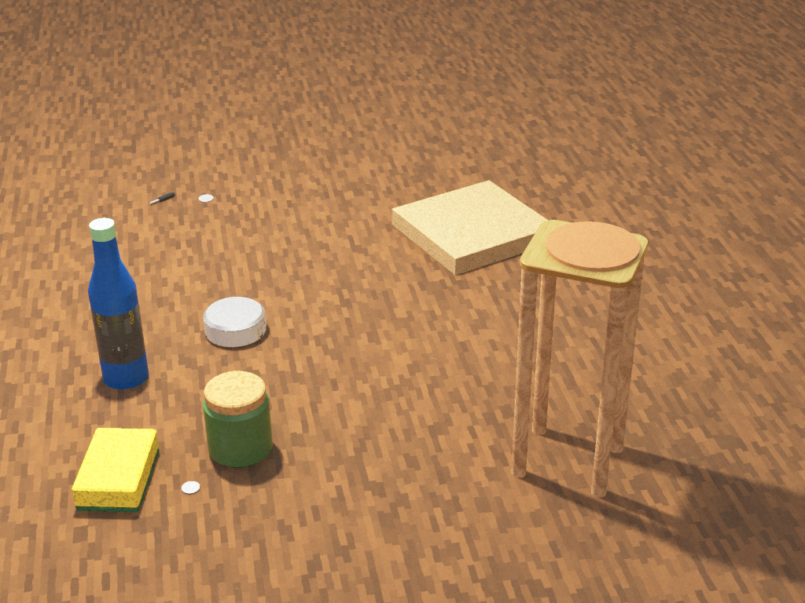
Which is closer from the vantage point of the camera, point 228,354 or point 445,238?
point 228,354

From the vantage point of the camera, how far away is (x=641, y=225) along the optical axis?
1.982m

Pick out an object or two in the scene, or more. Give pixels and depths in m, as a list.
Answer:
- can (234, 322): 1.692 m
- coaster (593, 246): 1.333 m

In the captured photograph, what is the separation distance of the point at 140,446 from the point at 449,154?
942 millimetres

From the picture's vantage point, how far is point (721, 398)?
1596 millimetres

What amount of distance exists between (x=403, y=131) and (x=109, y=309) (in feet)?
2.899

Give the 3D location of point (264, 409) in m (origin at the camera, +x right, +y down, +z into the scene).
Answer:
(-0.163, 0.128, 1.462)

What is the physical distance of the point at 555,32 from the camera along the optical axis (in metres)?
2.716

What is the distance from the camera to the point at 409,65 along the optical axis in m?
2.562

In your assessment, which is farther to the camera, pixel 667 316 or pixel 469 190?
pixel 469 190

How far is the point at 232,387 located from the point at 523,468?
1.173 ft

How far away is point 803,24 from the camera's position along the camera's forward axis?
2.744 meters

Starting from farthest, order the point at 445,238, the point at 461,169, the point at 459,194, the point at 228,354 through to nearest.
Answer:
1. the point at 461,169
2. the point at 459,194
3. the point at 445,238
4. the point at 228,354

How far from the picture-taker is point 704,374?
5.380 ft

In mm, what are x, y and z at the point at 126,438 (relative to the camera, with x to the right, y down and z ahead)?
(-331, 164, 1484)

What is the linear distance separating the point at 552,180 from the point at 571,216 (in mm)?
130

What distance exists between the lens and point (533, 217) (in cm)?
194.7

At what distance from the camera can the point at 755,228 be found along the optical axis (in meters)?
1.972
